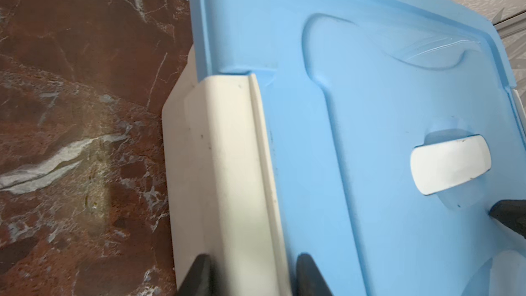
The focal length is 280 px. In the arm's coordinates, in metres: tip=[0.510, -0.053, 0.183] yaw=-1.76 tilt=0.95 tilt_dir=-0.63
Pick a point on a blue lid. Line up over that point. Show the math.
Blue lid: pixel (380, 66)
Spot straight below the gripper: (253, 272)
Offset right in the image: about 0.077 m
Offset up in the image: about 0.090 m
Image right, in the arm's axes = (cos(yaw), sin(yaw)) = (cos(-1.76), sin(-1.76)) = (-0.188, -0.982)
Image up, in the arm's axes = (-sin(yaw), cos(yaw)) = (0.982, -0.188)
Move = offset right * image right + offset up * image up = 0.077 * (-0.188, -0.982) + 0.090 * (0.982, -0.188) = (0.074, -0.093) m
New position = tip + move = (0.510, -0.053) + (0.074, -0.093) = (0.584, -0.146) m
Distance to move = sqrt(0.074^2 + (-0.093)^2) = 0.119 m
Already lined up (within 0.02 m)? 0.119 >= 0.02, so no
